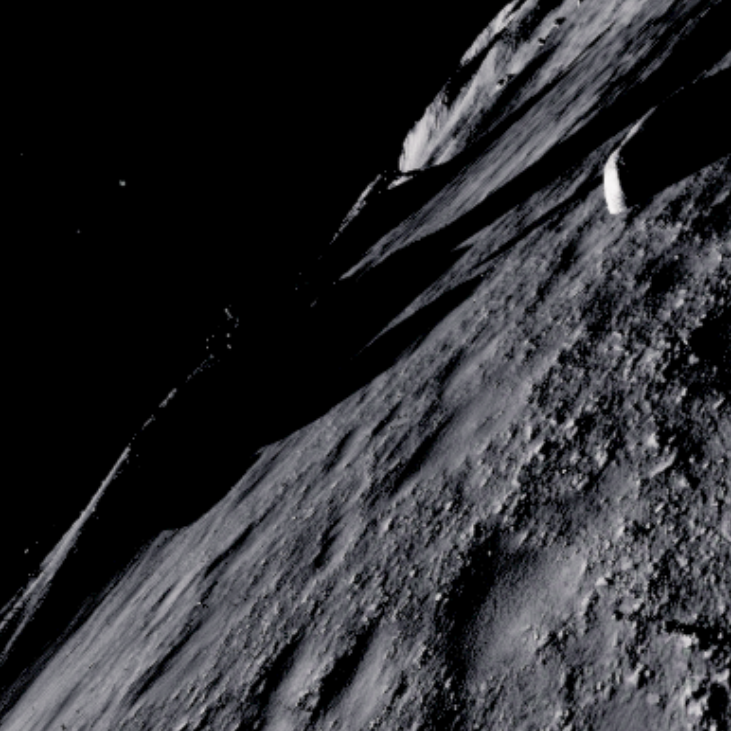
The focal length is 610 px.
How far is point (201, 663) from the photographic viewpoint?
666cm

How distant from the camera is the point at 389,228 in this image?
50053 millimetres

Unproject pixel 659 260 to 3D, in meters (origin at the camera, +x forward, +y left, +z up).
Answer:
(5.52, -2.69, 0.99)

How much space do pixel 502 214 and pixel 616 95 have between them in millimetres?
5269

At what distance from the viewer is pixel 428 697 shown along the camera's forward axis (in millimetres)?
3536

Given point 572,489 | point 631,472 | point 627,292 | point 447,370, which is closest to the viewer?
point 631,472

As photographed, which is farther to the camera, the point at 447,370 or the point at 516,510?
the point at 447,370

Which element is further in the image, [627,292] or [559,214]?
[559,214]

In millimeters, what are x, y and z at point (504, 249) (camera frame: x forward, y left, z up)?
(10875, -2521, 2168)

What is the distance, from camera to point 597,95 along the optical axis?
18663 millimetres

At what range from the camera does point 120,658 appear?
375 inches

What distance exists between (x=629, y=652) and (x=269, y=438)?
38.4ft

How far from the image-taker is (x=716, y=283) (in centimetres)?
447

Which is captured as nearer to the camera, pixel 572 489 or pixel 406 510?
pixel 572 489

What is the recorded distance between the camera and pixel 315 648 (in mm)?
4980

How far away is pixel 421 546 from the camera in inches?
193

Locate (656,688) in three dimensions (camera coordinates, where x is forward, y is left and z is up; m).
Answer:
(2.55, -1.14, -1.25)

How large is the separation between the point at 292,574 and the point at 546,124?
22229 millimetres

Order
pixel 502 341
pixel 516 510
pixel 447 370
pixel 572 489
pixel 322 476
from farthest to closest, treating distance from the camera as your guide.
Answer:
pixel 322 476 > pixel 447 370 > pixel 502 341 > pixel 516 510 > pixel 572 489

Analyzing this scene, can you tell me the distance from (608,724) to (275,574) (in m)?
4.91

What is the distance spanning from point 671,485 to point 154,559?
1255 cm

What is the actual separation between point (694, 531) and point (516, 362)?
340 cm

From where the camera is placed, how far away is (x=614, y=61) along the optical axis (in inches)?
907
